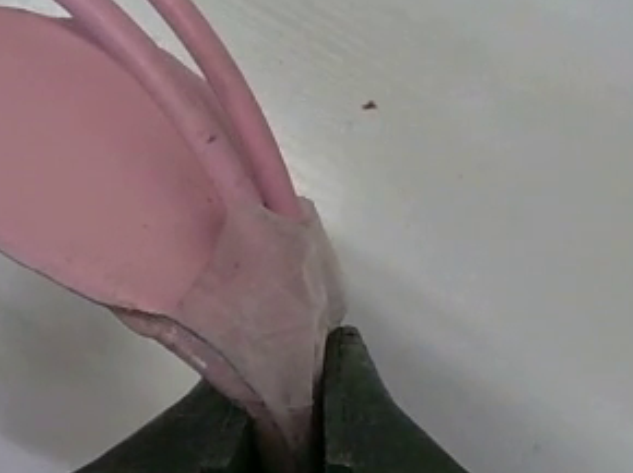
Relative to the camera, the point at (343,27) sits at a depth of 0.34 m.
The point at (468,201) is at a depth of 0.33 m.
Straight-line distance, the point at (479,461) to the point at (46,415): 0.17 m.
The image puts the point at (479,461) at a depth of 0.32 m.
The estimated distance from the point at (180,118) to the point at (223,245) is 0.02 m.
The distance between the lens and the point at (46,415) is 0.33 m.
